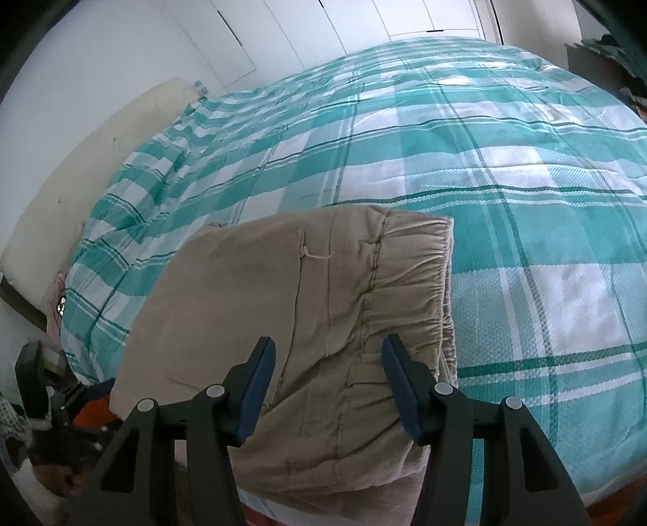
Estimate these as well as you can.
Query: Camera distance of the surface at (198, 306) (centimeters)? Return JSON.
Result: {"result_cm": 18.5}
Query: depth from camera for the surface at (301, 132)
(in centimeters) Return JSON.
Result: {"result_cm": 44.2}
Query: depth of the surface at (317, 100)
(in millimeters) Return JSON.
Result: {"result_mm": 555}
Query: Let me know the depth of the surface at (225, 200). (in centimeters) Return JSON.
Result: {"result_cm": 41.9}
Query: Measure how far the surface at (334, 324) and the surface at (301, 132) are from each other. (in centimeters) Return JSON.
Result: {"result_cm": 44.8}
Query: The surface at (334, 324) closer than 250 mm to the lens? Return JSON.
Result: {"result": true}
